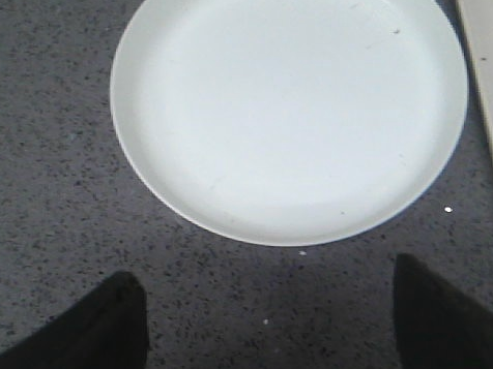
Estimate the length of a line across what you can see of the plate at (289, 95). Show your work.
Real size ~ 18.1 cm
Edges: (111, 103), (465, 103)
Size in the image = 465 - 111 = 354 px
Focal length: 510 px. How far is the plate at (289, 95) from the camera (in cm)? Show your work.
Distance = focal length * real size / size in the image = 510 * 18.1 / 354 = 26.1 cm
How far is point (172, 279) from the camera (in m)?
0.252
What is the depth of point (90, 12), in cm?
31.7
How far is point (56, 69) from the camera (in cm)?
30.4
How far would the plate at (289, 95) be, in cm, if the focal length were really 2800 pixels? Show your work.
Distance = focal length * real size / size in the image = 2800 * 18.1 / 354 = 143.2 cm
